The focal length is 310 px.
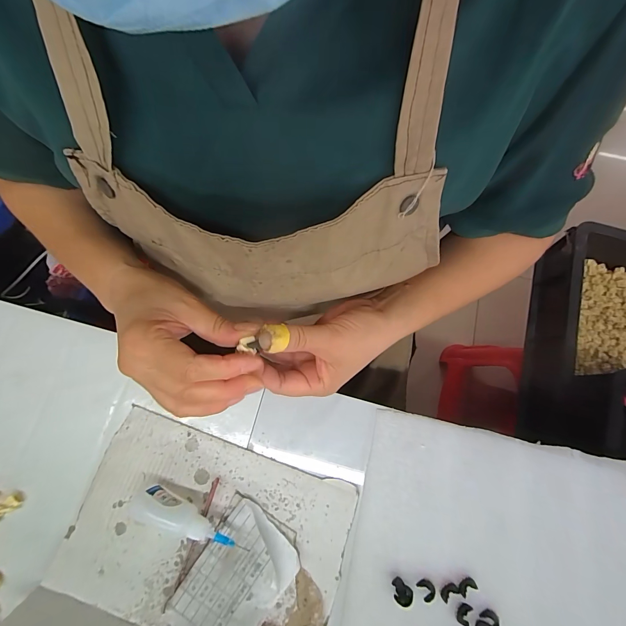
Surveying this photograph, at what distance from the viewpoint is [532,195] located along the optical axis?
9.09 inches

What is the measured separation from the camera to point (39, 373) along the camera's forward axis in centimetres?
30.5

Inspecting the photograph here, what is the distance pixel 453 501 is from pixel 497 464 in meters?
0.056

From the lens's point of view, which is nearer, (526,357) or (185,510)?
(185,510)

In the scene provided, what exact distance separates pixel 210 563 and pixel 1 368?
0.896 feet

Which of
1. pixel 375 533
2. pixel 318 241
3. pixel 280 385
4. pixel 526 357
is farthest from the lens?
pixel 526 357

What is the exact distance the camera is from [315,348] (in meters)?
0.231

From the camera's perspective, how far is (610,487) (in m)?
0.292

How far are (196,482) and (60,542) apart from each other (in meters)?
0.123

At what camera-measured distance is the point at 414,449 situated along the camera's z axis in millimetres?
298

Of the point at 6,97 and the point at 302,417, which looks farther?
the point at 302,417

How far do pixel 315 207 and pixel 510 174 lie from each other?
139mm

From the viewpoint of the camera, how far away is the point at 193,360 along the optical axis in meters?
0.192

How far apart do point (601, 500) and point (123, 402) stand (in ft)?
1.501

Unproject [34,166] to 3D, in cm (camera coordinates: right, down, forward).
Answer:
(-22.5, -11.9, 25.3)

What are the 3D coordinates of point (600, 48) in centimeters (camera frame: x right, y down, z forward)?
(14.5, -13.3, 15.7)

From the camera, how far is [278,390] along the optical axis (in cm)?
24.0

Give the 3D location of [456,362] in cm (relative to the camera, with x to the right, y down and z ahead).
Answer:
(44.8, 15.6, 97.6)

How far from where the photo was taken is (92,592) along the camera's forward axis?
0.263m

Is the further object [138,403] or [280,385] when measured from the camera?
[138,403]

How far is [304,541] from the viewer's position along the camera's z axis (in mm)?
278

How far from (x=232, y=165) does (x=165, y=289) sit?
10.1 cm

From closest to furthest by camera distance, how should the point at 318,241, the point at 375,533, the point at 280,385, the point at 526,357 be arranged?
the point at 318,241 → the point at 280,385 → the point at 375,533 → the point at 526,357
